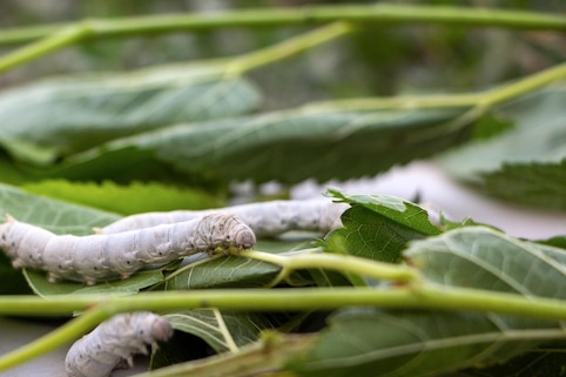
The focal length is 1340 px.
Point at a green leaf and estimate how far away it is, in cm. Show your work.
Pixel: (273, 147)
Edges: (58, 172), (463, 129)
Apparent span = √((463 - 58)² + (172 - 129)²) = 407 px
Real span ≈ 12.6 cm
Depth = focal length × real span / apparent span = 1340 × 12.6 / 407 = 41.5 cm
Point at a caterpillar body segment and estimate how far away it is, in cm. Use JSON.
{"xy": [116, 246], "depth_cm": 31.6}
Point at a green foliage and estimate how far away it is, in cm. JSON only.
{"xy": [108, 106], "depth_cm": 45.5}
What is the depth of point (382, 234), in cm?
29.8
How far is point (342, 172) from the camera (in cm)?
42.0
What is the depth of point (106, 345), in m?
0.296
